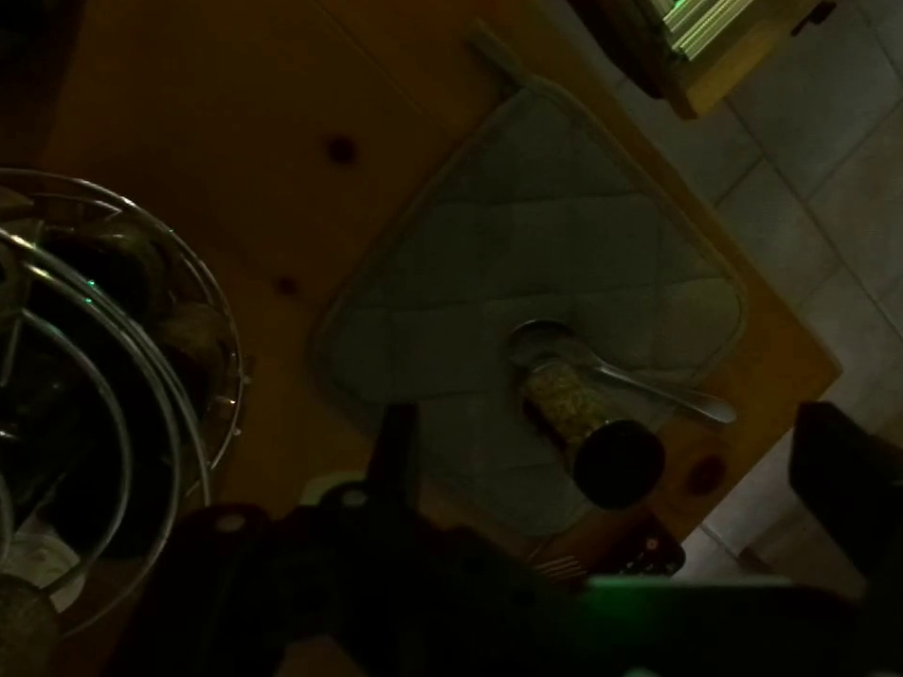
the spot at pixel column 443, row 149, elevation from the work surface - 0 millimetres.
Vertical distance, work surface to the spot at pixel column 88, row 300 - 146 millimetres.
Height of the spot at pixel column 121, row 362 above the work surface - 136 millimetres.
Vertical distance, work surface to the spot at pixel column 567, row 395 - 49 millimetres.
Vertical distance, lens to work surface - 374 millimetres.
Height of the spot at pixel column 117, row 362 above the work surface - 137 millimetres.
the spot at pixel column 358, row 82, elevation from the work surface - 0 millimetres.
